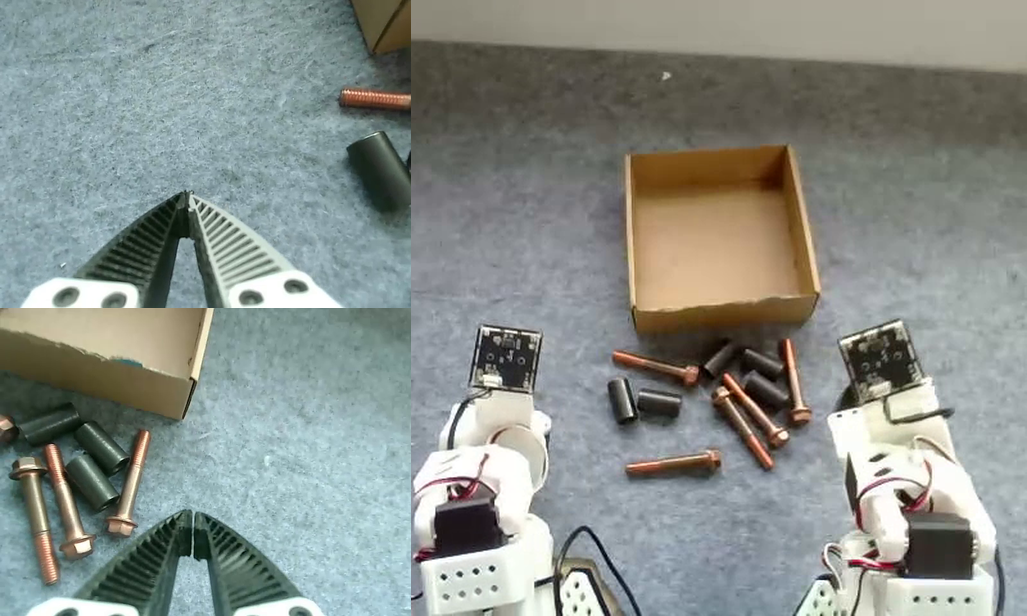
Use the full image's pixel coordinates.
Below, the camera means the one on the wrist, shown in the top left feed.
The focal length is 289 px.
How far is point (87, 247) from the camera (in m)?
0.16
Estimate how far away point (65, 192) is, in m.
0.17
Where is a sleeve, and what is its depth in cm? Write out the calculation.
Location: (379, 168)
Endpoints: (364, 137), (404, 209)
Span in the image = sqrt((404 - 364)**2 + (209 - 137)**2) = 82 px
Actual span ~ 3.4 cm
Distance = focal length * actual span / span in the image = 289 * 3.4 / 82 = 12.0 cm
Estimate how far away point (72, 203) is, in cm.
16.8
